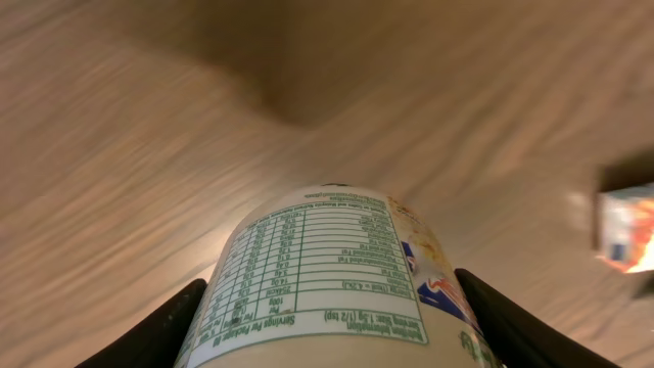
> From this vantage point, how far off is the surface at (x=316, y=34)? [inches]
~6.9 inches
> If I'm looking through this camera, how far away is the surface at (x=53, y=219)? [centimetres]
~18.0 centimetres
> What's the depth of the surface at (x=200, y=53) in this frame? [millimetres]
~169 millimetres
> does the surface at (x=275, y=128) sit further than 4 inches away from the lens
yes
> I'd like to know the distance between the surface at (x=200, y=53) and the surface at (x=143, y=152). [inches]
~2.4 inches
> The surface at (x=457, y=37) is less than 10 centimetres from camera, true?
no
